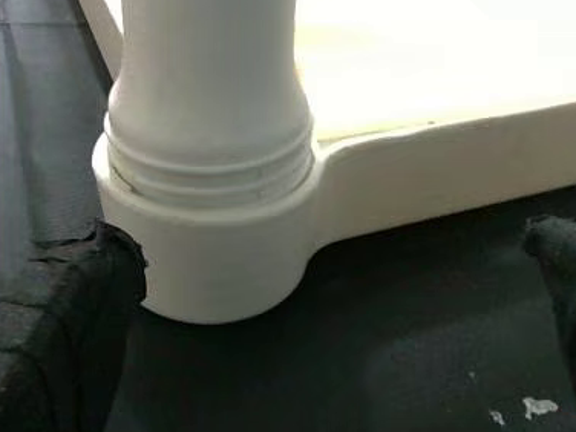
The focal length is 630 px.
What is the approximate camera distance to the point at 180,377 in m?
0.144

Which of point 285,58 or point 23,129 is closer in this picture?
point 285,58

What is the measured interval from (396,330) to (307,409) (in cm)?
3.3

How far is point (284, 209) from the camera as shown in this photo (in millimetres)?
131

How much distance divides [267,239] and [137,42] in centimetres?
4.8

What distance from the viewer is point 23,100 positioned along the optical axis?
9.51 inches

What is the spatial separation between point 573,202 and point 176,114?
0.439 ft

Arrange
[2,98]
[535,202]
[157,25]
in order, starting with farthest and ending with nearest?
[2,98]
[535,202]
[157,25]

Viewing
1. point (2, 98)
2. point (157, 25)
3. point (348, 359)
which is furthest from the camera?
point (2, 98)

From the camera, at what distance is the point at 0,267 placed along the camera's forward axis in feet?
0.557

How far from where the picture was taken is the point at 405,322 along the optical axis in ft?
0.530

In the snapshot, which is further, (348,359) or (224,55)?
(348,359)

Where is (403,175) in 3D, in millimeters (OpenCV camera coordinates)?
(29, -10, 157)

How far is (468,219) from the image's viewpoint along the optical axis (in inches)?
7.40

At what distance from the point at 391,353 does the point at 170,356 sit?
0.174 ft

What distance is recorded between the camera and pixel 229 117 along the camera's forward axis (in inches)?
4.71

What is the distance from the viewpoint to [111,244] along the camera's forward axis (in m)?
0.091

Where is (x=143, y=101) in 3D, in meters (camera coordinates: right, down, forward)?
(-0.028, -0.022, 0.122)

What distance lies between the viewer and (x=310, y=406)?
0.461ft

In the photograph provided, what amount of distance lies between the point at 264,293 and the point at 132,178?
0.137 ft

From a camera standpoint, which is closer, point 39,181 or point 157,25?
point 157,25

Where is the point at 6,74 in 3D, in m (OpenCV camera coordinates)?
(-0.117, -0.059, 0.258)

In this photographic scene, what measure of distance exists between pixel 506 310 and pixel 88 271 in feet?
0.395
